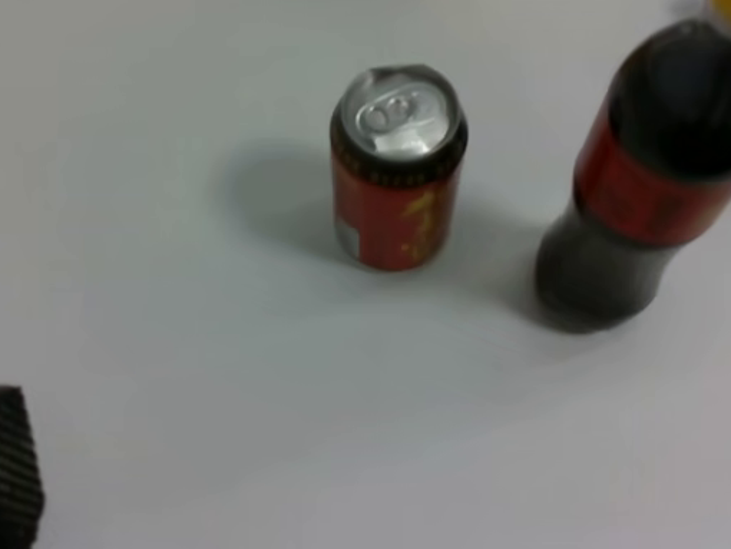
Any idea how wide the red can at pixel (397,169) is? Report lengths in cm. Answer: Close to 5.7 centimetres.
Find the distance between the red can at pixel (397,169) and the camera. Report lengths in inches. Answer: 14.8 inches.
